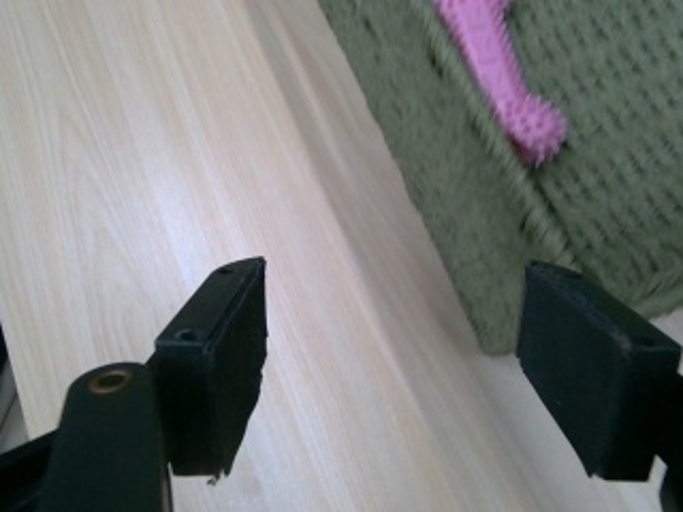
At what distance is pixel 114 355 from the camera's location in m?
0.250

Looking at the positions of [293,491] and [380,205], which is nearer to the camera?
[293,491]

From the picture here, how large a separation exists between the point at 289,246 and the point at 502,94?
13.1cm

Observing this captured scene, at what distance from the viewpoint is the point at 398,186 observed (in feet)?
0.824

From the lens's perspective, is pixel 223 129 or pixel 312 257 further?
pixel 223 129

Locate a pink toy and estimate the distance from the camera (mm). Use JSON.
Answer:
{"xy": [506, 73], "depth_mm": 221}

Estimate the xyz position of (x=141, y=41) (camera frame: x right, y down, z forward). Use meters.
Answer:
(-0.126, -0.136, 0.294)

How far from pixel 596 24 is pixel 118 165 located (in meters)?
0.284

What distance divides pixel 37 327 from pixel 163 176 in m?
0.109

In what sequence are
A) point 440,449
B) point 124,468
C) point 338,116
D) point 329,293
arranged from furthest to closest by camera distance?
point 338,116 → point 329,293 → point 440,449 → point 124,468

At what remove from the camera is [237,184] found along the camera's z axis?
0.263 m

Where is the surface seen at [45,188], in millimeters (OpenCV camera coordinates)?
(-177, -40, 278)

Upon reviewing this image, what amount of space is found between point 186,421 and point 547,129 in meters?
0.203

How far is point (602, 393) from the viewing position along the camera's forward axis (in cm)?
7.1

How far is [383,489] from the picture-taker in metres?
0.219

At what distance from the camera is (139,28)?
29.6 cm

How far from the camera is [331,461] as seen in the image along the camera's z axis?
224mm

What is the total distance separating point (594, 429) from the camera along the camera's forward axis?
0.241 ft
